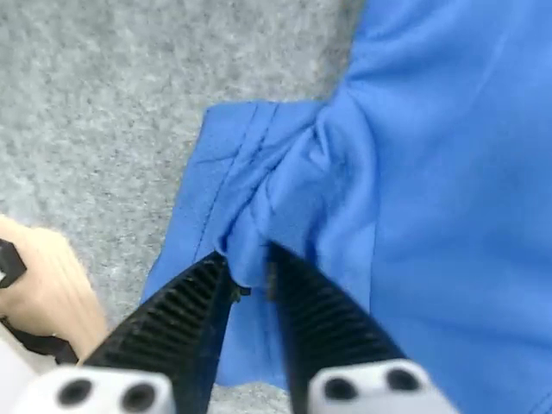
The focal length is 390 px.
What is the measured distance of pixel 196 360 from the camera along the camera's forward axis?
8.6 centimetres

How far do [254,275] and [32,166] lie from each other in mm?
81

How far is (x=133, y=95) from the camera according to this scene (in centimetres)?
11.4

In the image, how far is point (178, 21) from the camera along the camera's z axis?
0.342 feet

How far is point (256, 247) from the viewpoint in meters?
0.121

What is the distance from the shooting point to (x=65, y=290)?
0.515 ft

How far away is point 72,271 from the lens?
0.495 feet

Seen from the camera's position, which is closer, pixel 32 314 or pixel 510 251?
pixel 510 251

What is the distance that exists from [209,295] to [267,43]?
6.9 centimetres

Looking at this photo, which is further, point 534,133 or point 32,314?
point 32,314

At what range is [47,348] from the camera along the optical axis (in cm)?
16.7

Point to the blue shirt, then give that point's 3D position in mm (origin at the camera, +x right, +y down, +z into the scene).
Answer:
(431,172), at (45, -8, 110)

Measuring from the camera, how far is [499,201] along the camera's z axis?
4.35 inches

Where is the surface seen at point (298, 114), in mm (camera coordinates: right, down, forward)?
(8, -25, 109)

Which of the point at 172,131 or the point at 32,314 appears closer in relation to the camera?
the point at 172,131

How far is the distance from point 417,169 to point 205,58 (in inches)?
2.62

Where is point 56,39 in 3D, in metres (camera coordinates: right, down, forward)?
(-0.059, -0.045, 0.109)

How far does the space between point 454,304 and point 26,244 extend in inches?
5.99
